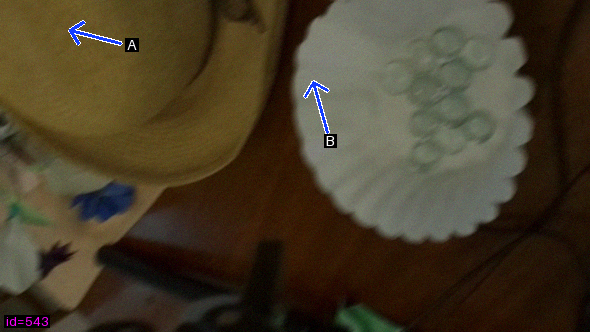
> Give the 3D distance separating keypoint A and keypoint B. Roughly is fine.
5 inches
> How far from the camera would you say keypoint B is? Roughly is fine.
14 inches
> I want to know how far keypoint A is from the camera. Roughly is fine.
13 inches
